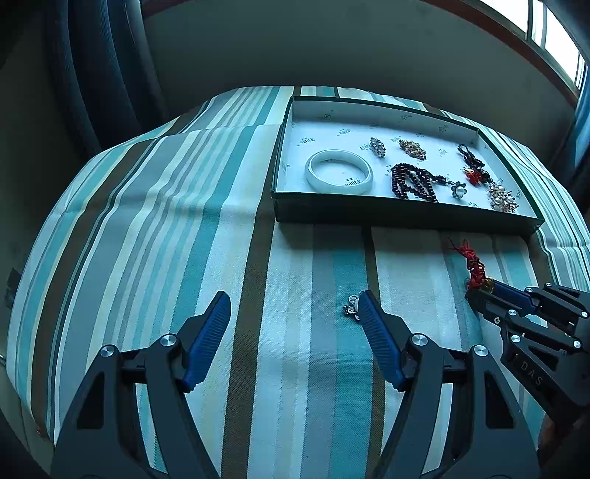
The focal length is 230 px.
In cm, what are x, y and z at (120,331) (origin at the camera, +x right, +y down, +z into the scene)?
(-14.3, 7.5, 13.3)

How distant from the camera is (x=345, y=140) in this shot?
0.265 meters

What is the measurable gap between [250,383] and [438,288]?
155 millimetres

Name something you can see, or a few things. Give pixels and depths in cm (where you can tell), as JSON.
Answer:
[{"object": "brooch", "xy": [350, 308], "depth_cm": 14.6}, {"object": "striped cloth", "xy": [184, 228], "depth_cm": 19.1}, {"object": "white bangle", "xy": [338, 175]}, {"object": "box", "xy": [369, 213], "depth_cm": 17.3}]

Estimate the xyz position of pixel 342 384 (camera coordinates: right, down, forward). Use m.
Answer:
(0.030, 0.091, 0.119)

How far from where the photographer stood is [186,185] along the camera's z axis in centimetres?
22.5

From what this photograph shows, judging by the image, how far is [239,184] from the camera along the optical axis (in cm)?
22.2

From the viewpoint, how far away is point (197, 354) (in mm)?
71

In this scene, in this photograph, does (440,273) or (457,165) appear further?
(457,165)

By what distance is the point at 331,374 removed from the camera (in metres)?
0.123

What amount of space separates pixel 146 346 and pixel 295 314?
11.7 cm

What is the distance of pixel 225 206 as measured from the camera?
0.201 m

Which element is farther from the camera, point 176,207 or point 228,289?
point 176,207

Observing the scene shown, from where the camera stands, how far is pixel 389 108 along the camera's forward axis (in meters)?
0.278

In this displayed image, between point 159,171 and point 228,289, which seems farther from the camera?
point 159,171

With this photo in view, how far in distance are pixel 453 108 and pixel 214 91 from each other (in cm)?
89.0

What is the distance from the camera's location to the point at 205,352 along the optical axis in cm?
7.9

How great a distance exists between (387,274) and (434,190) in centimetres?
12.8
